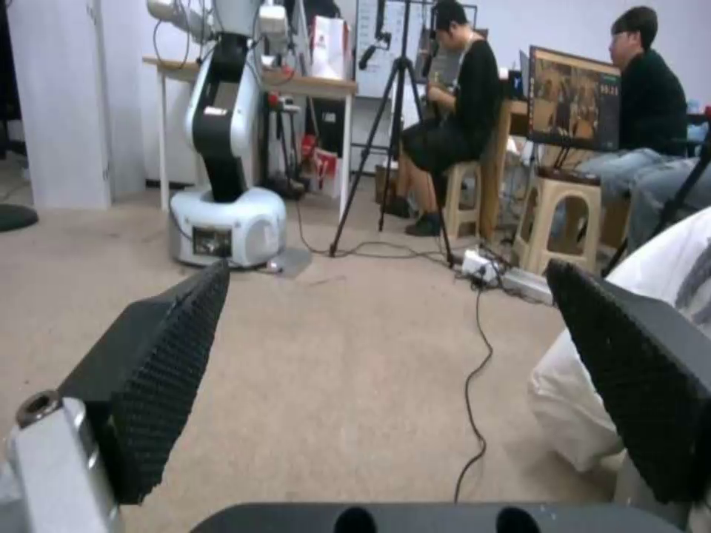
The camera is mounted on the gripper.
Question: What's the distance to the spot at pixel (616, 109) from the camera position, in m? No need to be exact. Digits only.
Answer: 1.9

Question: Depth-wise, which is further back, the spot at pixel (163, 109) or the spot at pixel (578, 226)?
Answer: spot at pixel (163, 109)

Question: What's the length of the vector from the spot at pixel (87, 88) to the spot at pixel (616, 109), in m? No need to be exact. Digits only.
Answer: 2.8

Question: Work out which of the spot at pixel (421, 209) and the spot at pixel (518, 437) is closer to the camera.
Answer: spot at pixel (518, 437)

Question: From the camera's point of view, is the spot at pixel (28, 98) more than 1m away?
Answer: yes

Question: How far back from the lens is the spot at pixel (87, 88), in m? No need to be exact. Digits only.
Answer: 1.9

